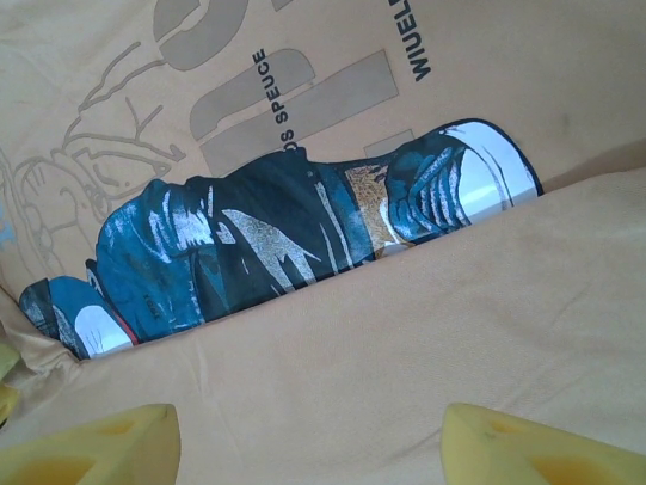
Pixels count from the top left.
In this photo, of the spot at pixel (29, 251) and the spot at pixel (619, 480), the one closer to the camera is the spot at pixel (619, 480).
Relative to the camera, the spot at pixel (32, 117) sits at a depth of 28.3 cm.
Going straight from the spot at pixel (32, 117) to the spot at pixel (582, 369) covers 31.9 cm.
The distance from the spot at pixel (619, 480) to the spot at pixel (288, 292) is 16.4 cm.
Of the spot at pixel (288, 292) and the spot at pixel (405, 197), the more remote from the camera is the spot at pixel (288, 292).
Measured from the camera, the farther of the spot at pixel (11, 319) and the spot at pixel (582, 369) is the spot at pixel (11, 319).
